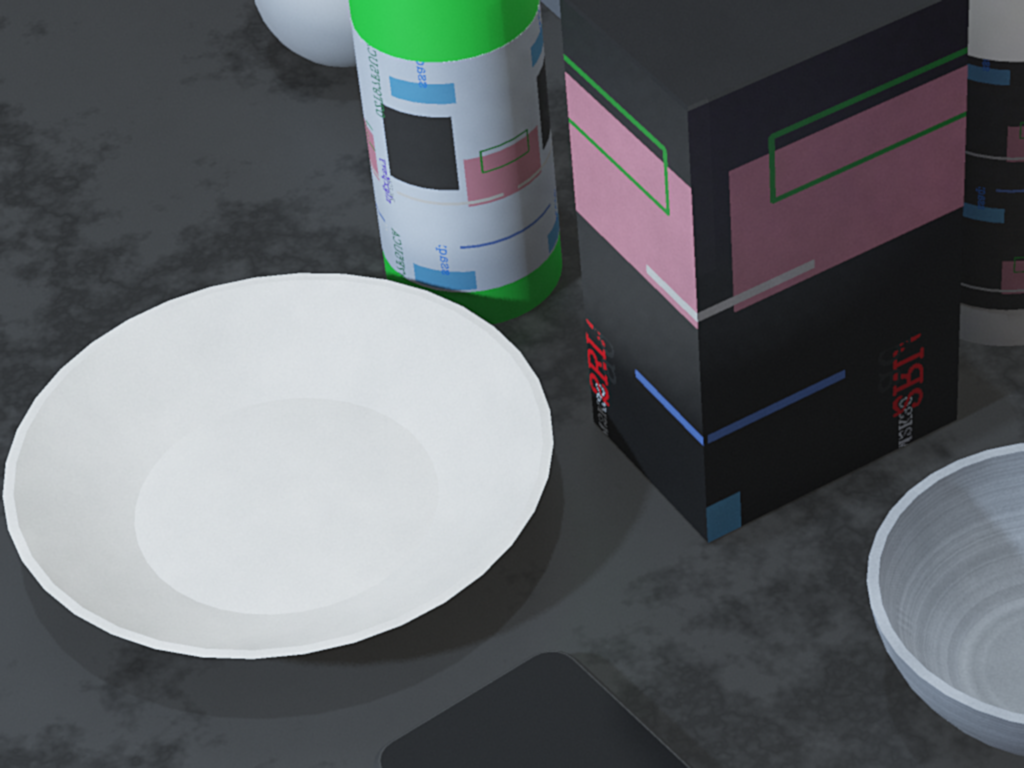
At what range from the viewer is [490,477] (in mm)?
907

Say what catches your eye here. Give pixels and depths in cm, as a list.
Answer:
- plate [278, 465]: 93.1 cm

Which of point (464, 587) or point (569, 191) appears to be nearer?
point (464, 587)

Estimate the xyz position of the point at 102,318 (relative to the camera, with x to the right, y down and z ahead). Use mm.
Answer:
(-133, -21, 995)

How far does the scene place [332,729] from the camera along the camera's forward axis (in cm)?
85.6

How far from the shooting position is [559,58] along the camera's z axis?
3.542 ft

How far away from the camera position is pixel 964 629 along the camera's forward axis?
33.81 inches

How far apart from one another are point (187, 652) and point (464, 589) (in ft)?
0.292

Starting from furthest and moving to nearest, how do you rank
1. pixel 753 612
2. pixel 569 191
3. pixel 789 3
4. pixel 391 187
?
pixel 569 191 → pixel 391 187 → pixel 753 612 → pixel 789 3

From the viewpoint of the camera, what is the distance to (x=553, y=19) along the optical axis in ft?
3.599

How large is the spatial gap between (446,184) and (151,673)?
0.583ft

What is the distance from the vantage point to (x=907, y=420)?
91.5 centimetres

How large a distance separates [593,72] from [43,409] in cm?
21.2

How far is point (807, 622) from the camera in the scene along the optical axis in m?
0.872

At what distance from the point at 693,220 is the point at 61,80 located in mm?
355

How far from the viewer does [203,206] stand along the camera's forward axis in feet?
3.391

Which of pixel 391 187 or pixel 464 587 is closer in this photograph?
pixel 464 587

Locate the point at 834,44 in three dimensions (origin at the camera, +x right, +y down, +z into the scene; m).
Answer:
(0.085, -0.090, 0.805)
